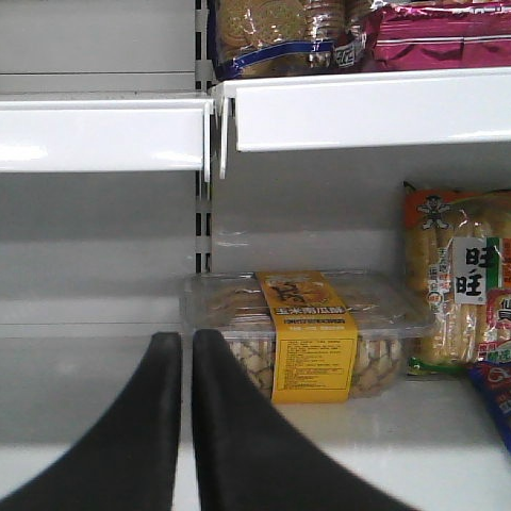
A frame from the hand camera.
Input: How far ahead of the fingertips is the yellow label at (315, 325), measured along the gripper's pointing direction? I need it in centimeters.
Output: 31.6 cm.
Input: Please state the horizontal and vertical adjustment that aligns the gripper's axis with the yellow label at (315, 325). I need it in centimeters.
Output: Right 12.1 cm, then down 17.5 cm.
